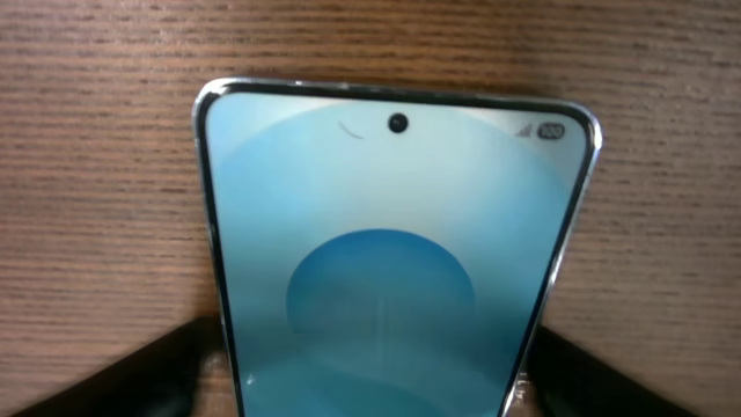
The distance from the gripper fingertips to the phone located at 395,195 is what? 0.046m, roughly.
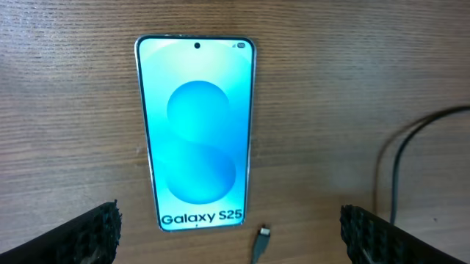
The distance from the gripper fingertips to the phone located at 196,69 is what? 0.091m, roughly.
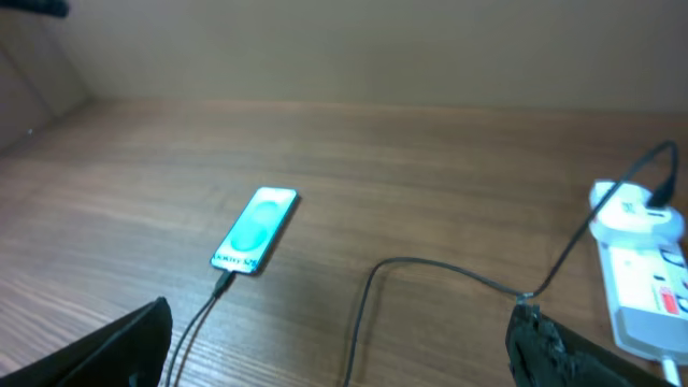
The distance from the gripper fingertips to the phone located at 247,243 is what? 0.382m, roughly.
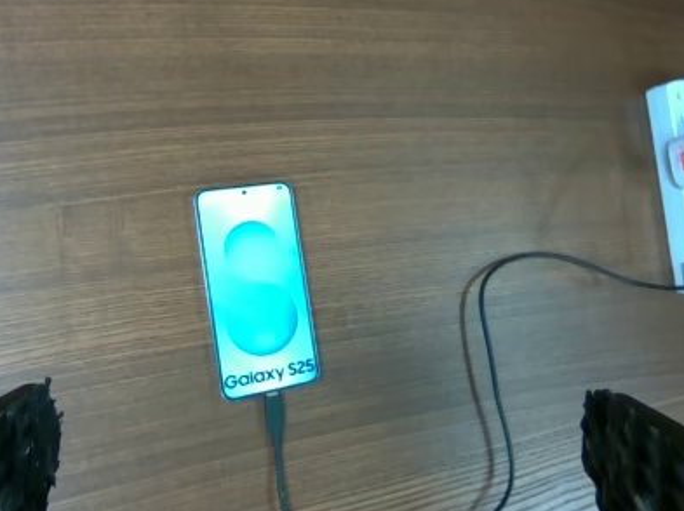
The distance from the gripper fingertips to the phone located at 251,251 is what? 0.309m, roughly.
